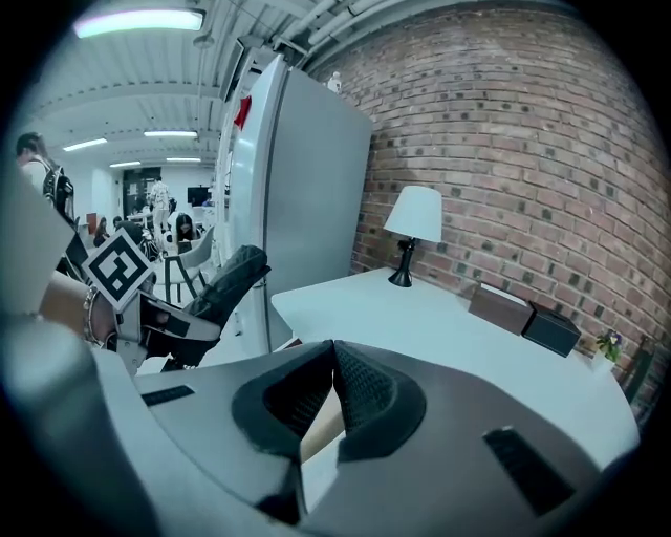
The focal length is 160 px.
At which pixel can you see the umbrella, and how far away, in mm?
[226,282], 217 mm

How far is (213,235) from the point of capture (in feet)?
3.470

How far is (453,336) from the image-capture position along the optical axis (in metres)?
0.327

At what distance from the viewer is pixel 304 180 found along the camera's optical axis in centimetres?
52.8

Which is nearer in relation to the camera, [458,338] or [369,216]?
[458,338]

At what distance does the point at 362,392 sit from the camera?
74mm

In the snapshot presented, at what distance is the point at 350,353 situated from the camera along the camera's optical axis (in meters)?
0.089

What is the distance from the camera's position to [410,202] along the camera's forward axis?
469 millimetres

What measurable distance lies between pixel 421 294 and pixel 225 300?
578 millimetres

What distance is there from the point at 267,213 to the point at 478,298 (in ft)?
2.410

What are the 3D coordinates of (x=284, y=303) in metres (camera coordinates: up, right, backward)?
(-0.092, -0.128, -0.376)

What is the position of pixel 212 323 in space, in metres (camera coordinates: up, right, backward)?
(-0.076, -0.165, -0.173)

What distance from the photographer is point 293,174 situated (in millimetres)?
490

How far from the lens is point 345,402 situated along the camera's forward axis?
85mm

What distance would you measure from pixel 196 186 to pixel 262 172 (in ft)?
20.280

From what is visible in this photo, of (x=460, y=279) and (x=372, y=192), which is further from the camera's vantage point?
(x=372, y=192)

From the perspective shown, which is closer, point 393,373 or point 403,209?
point 393,373

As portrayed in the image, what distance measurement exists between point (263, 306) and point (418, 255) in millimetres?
690
